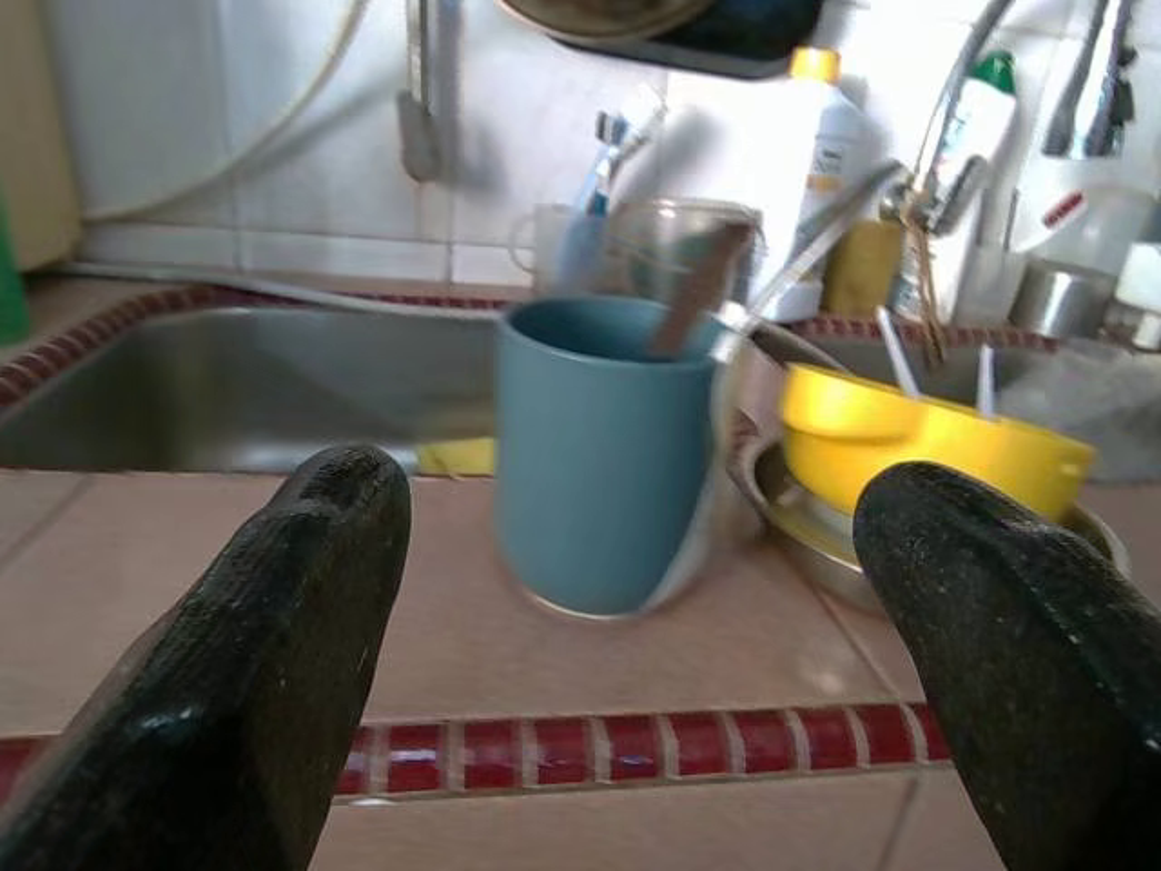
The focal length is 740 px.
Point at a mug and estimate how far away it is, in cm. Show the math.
Position in the image: (599, 456)
Edges: (496, 455), (718, 458)
Apparent size = √((718 - 496)² + (458 - 455)²) = 222 px
True size ≈ 7.0 cm
Depth = focal length · true size / apparent size = 740 · 7.0 / 222 = 23.3 cm
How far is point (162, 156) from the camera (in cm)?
61.3
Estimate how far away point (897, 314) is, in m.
0.75
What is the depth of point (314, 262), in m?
0.67
